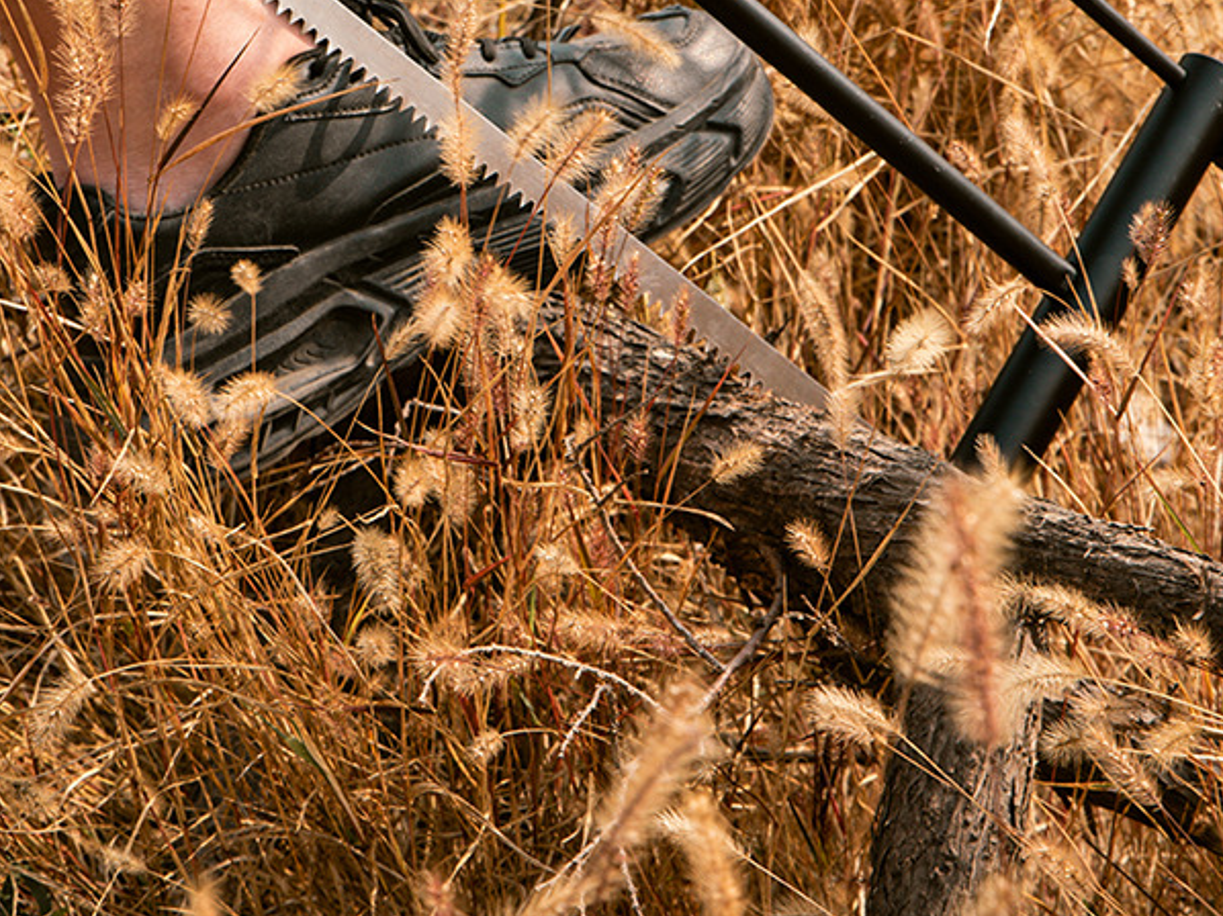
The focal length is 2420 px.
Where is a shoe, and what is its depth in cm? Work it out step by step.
Pixel: (385, 203)
Endpoints: (91, 344), (753, 56)
Size in pixels = sqrt((753 - 91)^2 + (344 - 56)^2) = 722 px
True size ≈ 27.1 cm
Distance from the camera = focal length * true size / size in pixels = 2420 * 27.1 / 722 = 90.8 cm
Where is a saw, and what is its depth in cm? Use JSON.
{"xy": [518, 168], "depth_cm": 88.5}
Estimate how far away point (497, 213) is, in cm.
91.9
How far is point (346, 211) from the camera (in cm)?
90.8
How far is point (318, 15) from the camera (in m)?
0.90
